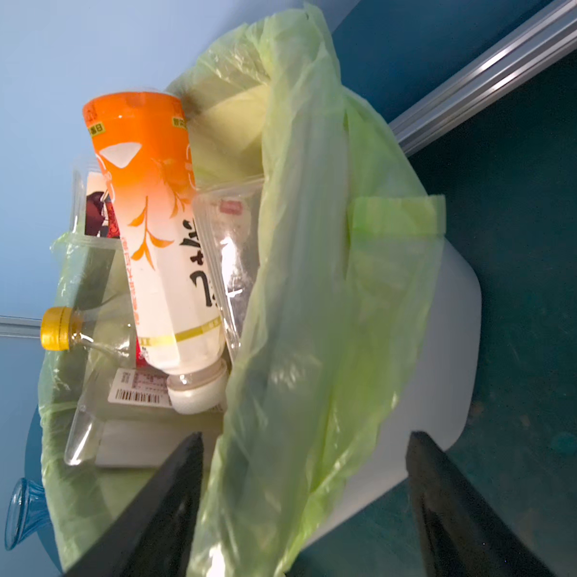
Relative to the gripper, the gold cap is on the left.
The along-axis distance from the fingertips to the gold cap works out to 13 cm.
